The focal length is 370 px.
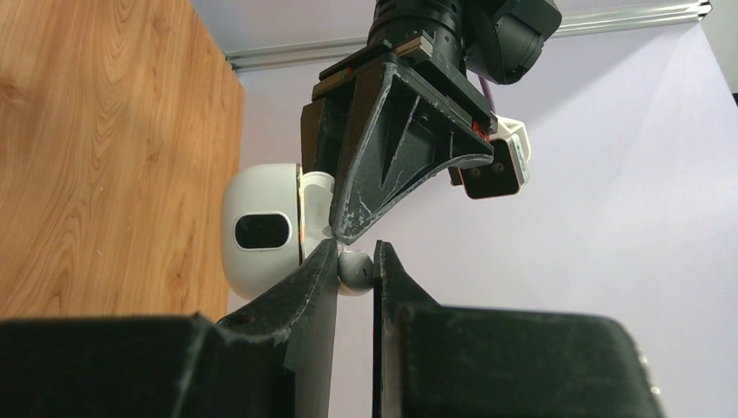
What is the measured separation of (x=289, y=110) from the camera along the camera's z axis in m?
0.772

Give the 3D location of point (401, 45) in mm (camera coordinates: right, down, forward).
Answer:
(17, -75, 174)

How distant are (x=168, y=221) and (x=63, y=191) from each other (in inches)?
6.22

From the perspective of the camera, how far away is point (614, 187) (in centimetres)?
64.9

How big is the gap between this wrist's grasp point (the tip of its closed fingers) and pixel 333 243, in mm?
12

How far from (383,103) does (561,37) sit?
77.4 centimetres

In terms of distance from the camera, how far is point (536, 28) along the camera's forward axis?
25.2cm

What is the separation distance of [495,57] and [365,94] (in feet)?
0.448

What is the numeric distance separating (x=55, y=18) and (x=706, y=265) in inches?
35.87

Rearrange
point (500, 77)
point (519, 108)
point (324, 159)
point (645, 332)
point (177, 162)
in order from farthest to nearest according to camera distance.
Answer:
point (519, 108)
point (645, 332)
point (177, 162)
point (500, 77)
point (324, 159)

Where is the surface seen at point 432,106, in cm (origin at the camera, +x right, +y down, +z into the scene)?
(3.3, -5.0, 18.7)

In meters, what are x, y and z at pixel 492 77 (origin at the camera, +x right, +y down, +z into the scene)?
(0.094, -0.096, 0.277)

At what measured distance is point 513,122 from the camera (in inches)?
9.92

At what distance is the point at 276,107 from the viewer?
2.549ft

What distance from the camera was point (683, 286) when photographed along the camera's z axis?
0.586 metres

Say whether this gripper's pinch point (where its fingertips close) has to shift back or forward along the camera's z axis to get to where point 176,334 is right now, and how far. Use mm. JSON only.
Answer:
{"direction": "back", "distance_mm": 116}

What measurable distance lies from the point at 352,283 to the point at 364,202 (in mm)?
47

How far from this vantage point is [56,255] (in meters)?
0.321

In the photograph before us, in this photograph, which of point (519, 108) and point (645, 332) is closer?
point (645, 332)

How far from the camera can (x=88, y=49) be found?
37.6 centimetres

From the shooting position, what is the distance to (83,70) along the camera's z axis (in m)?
0.369

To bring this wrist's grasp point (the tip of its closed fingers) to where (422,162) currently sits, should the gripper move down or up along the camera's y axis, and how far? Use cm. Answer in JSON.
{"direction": "up", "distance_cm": 4.2}

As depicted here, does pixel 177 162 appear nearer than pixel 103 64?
No

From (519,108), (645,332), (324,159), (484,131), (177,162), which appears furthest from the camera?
(519,108)

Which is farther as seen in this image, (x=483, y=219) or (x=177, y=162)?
(x=483, y=219)

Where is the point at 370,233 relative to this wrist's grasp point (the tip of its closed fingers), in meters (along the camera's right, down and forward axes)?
(0.015, 0.029, 0.511)

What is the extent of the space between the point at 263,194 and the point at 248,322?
0.073 m
